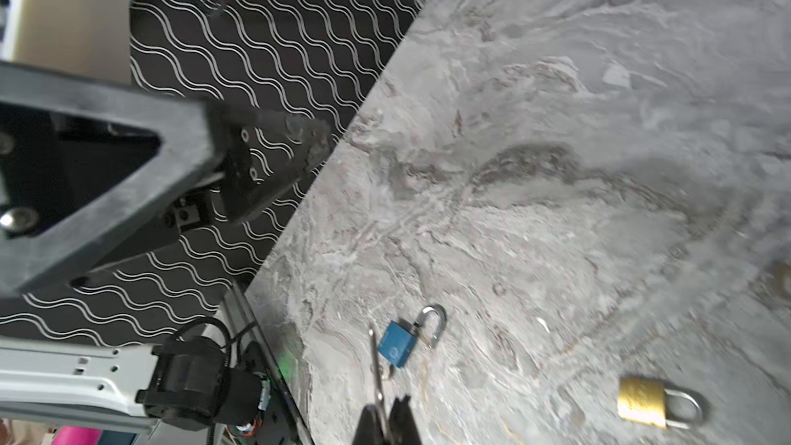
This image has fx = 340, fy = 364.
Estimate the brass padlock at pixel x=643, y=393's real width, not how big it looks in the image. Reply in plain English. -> The real-world width of the brass padlock at pixel x=643, y=393 is close to 2.3 centimeters.
